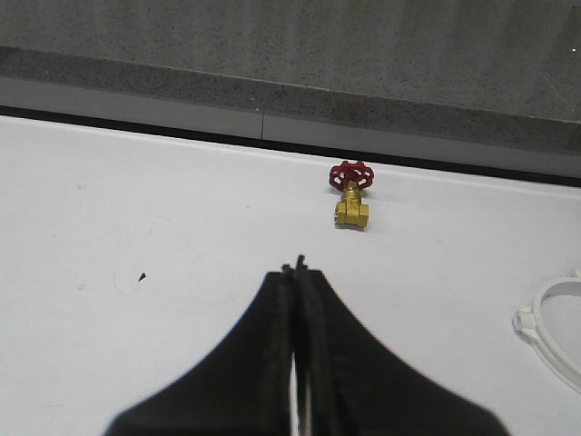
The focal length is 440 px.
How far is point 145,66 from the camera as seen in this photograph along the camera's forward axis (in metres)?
0.524

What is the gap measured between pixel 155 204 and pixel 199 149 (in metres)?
0.115

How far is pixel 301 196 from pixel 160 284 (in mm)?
194

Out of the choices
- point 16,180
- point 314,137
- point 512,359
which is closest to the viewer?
point 512,359

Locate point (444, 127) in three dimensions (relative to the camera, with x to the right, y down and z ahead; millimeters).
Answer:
(188, -86, 549)

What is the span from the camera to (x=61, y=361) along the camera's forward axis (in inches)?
13.48

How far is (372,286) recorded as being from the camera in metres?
0.431

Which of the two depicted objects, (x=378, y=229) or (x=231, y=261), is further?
(x=378, y=229)

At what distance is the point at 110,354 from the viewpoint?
1.150ft

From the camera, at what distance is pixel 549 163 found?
22.73 inches

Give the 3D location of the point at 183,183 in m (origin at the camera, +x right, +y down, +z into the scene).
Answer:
(-0.125, -0.017, 0.520)

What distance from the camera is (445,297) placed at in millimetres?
430

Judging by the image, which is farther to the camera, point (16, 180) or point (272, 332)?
point (16, 180)

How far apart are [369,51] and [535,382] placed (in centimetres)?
45.4

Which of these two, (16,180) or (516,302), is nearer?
(516,302)

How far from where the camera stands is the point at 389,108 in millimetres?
536

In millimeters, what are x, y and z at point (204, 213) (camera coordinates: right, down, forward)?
(-94, 17, 485)

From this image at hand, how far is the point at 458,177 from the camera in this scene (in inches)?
23.07

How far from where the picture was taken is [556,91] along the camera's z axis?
1.942ft

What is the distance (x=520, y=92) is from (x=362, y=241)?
11.86 inches

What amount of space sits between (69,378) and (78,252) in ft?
0.418

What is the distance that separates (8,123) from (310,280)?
1.961 ft

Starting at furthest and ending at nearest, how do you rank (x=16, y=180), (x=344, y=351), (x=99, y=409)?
(x=16, y=180), (x=99, y=409), (x=344, y=351)
